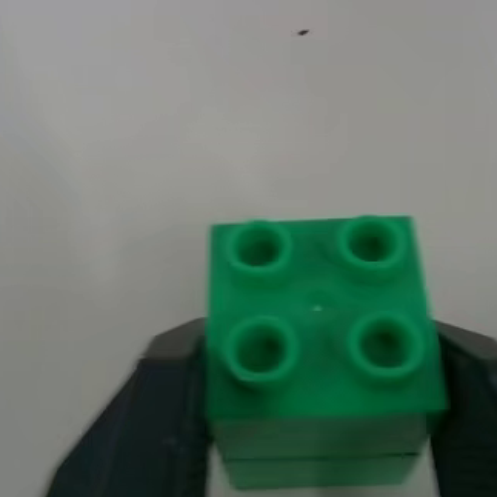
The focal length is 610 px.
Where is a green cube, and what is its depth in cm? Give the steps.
Pixel: (320, 330)
Endpoints: (319, 221), (330, 485)
Apparent size = √((330 − 319)² + (485 − 221)²) = 264 px
Physical size ≈ 4.0 cm
Distance = focal length × physical size ÷ apparent size = 610 × 4.0 ÷ 264 = 9.2 cm
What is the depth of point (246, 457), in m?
0.094
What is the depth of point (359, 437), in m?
0.087
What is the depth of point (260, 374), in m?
0.078
